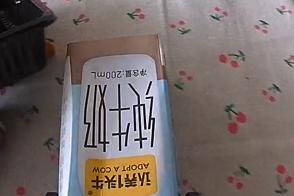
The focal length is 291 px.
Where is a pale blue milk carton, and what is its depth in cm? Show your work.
Location: (118, 151)
Edge pixels: (59, 166), (175, 169)
Size in pixels = sqrt((175 - 59)^2 + (169 - 166)^2) = 116 px
True size: about 4.4 cm
Depth = focal length * true size / size in pixels = 291 * 4.4 / 116 = 11.0 cm
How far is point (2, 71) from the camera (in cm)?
13.4
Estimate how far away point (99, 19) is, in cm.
19.9
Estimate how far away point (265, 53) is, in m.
0.178
